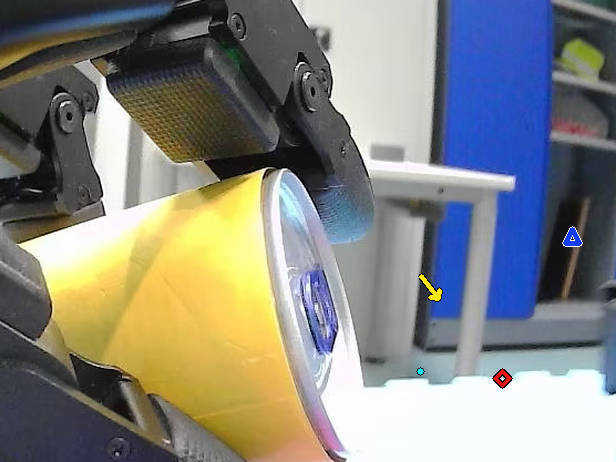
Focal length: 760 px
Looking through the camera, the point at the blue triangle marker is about 3.27 m away.
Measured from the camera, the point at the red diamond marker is 2.45 m away.
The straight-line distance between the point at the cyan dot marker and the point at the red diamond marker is 0.29 m.
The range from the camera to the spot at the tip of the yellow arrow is 2.64 m.
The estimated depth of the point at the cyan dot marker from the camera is 2.49 m.
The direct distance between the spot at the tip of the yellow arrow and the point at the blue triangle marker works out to 1.02 m.
